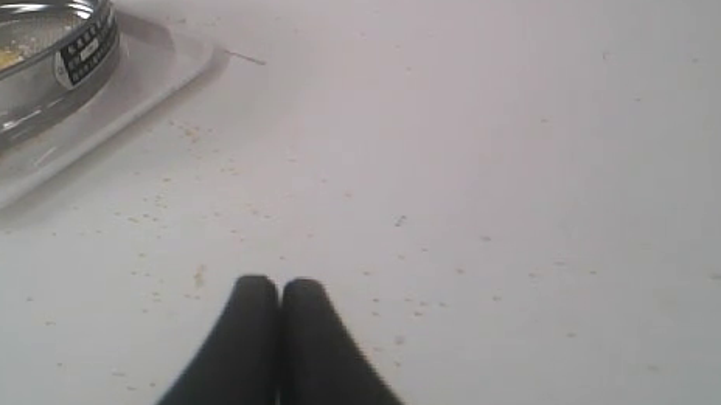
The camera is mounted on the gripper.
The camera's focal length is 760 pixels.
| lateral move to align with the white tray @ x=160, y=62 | Left: 7 centimeters |
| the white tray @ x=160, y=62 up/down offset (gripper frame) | Down: 6 centimeters |
